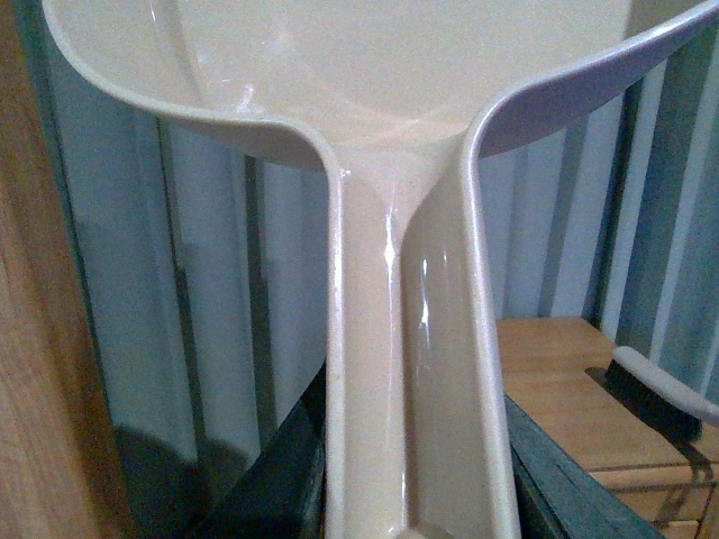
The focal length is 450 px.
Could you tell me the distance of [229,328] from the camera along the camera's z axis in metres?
0.788

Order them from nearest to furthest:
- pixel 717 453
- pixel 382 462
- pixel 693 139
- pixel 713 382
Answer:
1. pixel 382 462
2. pixel 717 453
3. pixel 693 139
4. pixel 713 382

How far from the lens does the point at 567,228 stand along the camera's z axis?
0.835 metres

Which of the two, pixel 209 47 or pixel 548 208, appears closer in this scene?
pixel 209 47

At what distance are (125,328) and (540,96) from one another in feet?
2.685

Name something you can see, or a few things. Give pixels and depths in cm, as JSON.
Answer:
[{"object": "dustpan", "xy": [371, 91], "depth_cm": 16.9}]

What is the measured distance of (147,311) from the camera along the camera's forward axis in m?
0.771

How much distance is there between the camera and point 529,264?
881 mm

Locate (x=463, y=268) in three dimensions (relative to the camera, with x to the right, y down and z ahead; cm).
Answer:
(1.8, -0.1, 7.6)

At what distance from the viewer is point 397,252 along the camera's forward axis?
96mm

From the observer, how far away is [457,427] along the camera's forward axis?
7.4 cm

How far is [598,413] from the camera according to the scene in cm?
62.0

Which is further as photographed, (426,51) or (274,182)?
(274,182)

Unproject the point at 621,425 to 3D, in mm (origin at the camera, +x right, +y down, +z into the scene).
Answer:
(354, 202, 598)

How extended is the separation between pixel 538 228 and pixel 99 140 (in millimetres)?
763

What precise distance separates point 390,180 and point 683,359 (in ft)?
3.535

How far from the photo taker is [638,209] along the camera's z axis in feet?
2.668

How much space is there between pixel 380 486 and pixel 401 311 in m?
0.033
